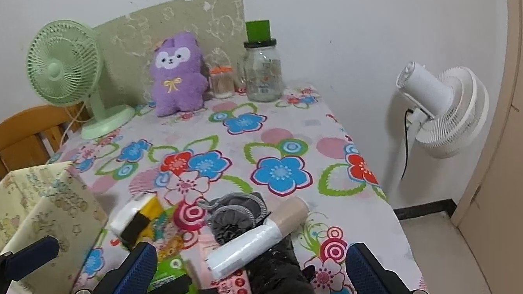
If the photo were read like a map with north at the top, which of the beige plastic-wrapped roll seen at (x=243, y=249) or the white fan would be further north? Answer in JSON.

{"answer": "the white fan"}

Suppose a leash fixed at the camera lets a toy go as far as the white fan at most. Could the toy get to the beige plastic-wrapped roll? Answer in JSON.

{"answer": "yes"}

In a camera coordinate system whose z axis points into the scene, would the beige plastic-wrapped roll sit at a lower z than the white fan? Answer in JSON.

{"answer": "yes"}

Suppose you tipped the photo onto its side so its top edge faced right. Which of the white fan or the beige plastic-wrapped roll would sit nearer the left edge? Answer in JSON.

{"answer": "the beige plastic-wrapped roll"}

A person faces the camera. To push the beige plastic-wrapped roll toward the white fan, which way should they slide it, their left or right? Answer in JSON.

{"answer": "left"}

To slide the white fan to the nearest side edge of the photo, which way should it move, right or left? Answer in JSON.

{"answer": "right"}

